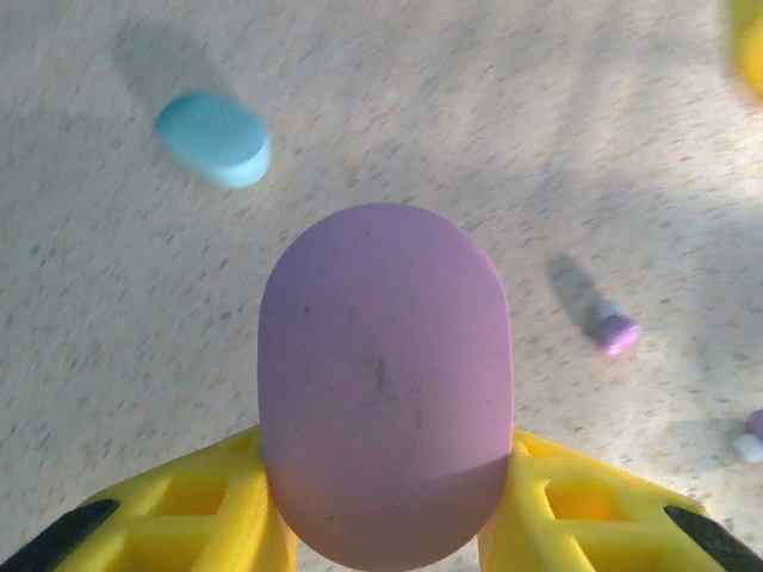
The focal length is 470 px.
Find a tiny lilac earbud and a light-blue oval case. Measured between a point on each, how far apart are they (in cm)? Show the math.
Tiny lilac earbud: pixel (618, 330), depth ≈ 21.7 cm
Light-blue oval case: pixel (212, 136), depth ≈ 23.3 cm
Difference in the image plane ≈ 21.9 cm
Depth difference = 23.3 - 21.7 = 1.6 cm
Total distance = √(difference in the image plane² + depth difference²) = √(21.9² + 1.6²) = 22.0 cm
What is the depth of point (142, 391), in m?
0.210
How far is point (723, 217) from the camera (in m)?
0.258
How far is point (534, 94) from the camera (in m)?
0.287
